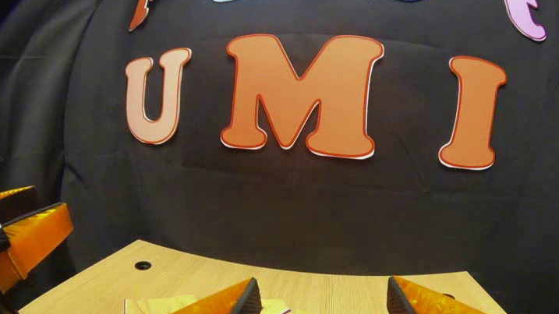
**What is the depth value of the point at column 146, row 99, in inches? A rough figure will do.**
about 25 in

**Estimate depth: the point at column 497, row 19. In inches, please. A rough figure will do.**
about 14 in

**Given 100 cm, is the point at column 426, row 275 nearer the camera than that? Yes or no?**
yes

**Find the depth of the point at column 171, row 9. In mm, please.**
about 570 mm

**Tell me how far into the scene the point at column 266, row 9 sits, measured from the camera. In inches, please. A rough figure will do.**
about 20 in

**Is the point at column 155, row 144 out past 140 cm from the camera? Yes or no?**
no

